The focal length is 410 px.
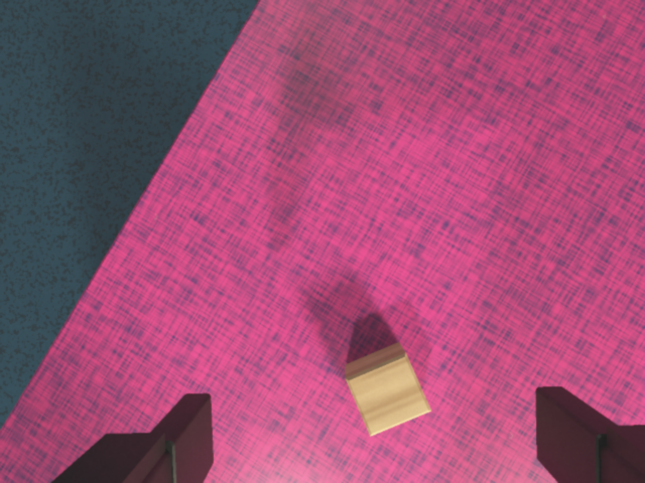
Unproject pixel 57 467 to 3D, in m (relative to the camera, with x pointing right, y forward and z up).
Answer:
(-0.145, 0.224, -0.124)

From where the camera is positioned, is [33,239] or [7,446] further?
[33,239]

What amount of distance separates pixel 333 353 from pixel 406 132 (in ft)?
0.410

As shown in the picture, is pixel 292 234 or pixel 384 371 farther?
pixel 292 234

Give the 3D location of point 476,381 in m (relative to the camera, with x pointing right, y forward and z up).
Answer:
(0.080, 0.213, -0.073)

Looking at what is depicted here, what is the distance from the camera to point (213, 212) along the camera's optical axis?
22.4 cm

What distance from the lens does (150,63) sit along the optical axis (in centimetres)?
93.0

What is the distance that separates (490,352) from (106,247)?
913 millimetres

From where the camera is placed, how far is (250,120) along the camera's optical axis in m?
0.225

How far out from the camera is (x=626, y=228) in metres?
0.211

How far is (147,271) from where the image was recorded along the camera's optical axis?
8.87 inches

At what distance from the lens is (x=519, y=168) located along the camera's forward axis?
0.215 meters

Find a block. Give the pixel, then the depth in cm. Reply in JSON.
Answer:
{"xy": [386, 388], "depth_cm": 18.9}

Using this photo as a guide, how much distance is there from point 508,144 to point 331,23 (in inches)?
4.57

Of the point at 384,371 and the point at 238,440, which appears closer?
the point at 384,371

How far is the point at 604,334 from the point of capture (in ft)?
0.688

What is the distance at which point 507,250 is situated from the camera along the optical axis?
0.214 meters

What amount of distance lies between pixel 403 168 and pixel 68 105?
993 millimetres
